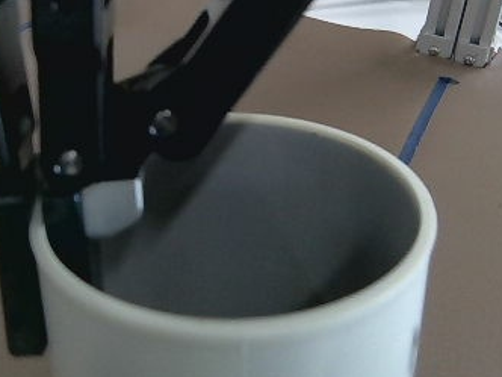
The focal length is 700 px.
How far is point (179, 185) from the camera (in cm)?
15.3
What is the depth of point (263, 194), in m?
0.154
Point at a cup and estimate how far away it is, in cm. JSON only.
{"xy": [247, 327], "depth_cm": 9.8}
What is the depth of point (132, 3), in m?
0.769
